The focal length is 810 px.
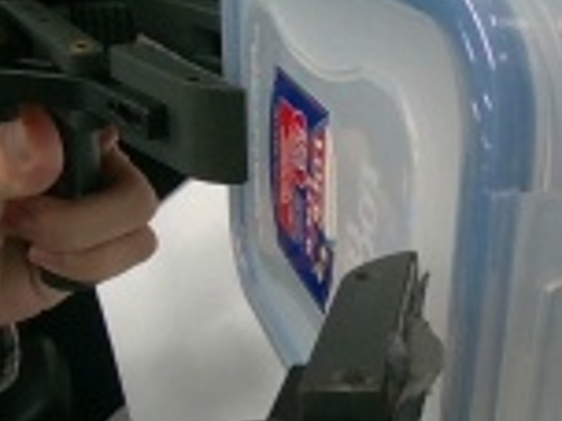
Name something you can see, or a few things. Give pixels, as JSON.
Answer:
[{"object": "container", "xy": [438, 108]}]

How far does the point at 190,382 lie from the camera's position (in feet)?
1.323

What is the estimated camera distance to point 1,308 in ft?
1.048

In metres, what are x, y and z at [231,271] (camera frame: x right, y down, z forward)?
(-0.025, 0.033, 0.448)

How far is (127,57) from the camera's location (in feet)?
0.669

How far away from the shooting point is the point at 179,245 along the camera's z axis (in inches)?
19.75

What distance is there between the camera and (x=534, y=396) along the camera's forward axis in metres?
0.086

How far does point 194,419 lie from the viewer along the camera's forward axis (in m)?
0.383

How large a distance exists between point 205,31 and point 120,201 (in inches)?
2.83

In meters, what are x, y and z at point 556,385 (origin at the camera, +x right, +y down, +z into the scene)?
(0.031, 0.020, 0.087)

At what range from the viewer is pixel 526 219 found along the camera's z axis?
0.081 m

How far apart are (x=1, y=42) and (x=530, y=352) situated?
17.6cm

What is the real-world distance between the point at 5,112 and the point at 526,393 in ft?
0.558

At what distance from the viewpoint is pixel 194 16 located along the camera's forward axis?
0.799 feet

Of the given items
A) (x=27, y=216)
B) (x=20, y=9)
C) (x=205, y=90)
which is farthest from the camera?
(x=27, y=216)

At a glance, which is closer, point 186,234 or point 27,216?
point 27,216

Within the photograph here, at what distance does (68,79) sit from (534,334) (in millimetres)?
154
